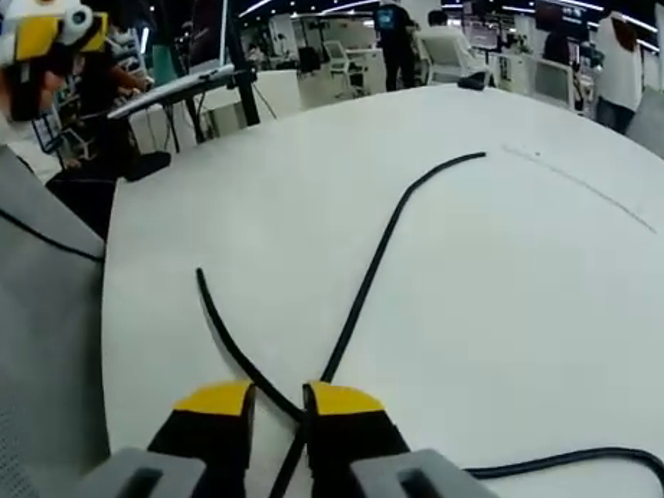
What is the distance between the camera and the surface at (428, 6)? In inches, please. 157.7 inches
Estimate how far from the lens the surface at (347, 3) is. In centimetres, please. 425.5 centimetres
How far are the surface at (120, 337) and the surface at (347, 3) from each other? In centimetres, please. 615.5 centimetres
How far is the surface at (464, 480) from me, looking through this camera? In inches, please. 2.0 inches
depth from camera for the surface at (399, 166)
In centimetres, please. 37.8 centimetres
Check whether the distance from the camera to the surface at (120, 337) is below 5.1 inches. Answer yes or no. no
